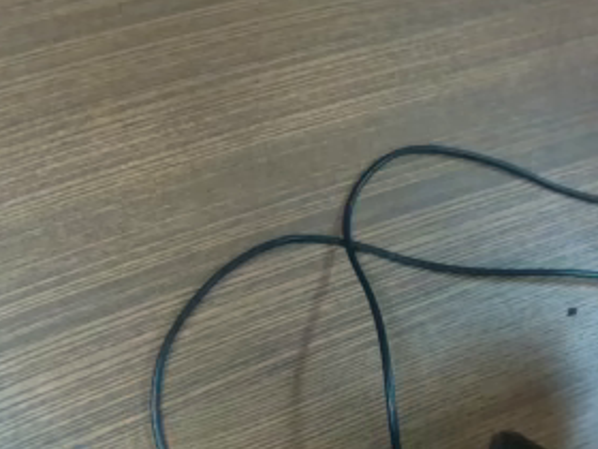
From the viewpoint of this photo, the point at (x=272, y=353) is 314 mm away.
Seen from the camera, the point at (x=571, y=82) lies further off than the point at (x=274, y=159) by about 60 mm.
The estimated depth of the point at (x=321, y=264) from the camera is 333 mm.
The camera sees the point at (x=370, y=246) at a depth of 338 mm.
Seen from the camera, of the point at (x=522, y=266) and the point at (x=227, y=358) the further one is the point at (x=522, y=266).
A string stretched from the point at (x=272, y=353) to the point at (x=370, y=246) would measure 70 mm.
